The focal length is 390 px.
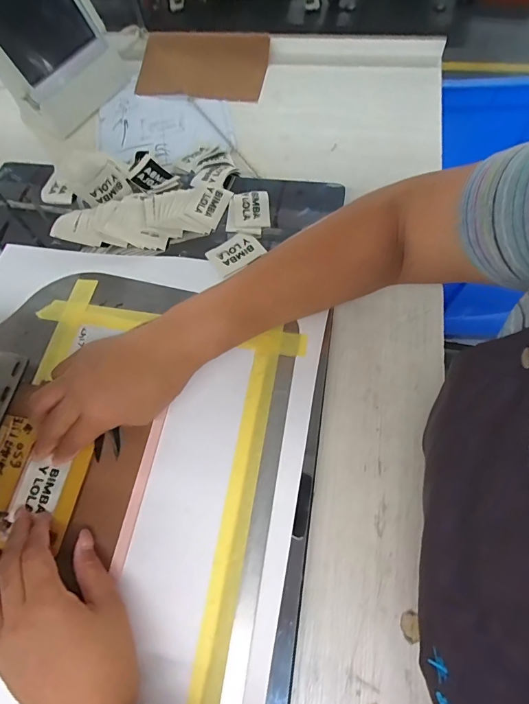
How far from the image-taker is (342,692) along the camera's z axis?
11.20 inches

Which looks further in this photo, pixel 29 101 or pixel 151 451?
pixel 29 101

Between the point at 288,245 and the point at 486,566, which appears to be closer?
the point at 486,566

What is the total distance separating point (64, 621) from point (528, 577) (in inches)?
10.78

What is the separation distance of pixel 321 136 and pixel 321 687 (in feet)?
1.935

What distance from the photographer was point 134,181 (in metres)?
0.488

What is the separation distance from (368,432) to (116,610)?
0.803 feet

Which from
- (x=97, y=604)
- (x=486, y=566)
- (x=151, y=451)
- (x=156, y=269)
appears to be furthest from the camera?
(x=156, y=269)

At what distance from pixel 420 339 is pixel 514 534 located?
229 mm

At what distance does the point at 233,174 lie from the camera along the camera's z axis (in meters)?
0.484

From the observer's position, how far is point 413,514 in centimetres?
32.6

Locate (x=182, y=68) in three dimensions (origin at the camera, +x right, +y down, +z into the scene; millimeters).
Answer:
(-129, -446, 608)

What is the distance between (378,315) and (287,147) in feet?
0.914

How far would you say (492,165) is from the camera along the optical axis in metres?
0.257

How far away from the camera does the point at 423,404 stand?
0.359 meters

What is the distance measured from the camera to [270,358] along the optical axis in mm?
373

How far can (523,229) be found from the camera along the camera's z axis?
0.238m

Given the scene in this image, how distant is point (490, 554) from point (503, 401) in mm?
83

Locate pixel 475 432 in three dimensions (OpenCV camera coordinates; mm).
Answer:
(129, 49, 237)

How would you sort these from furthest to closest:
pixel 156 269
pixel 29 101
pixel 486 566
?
1. pixel 29 101
2. pixel 156 269
3. pixel 486 566

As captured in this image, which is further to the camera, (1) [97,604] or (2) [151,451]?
(2) [151,451]

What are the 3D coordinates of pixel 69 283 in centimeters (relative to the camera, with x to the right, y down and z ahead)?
(-21.5, -7.6, 42.5)

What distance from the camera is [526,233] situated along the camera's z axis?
9.35 inches
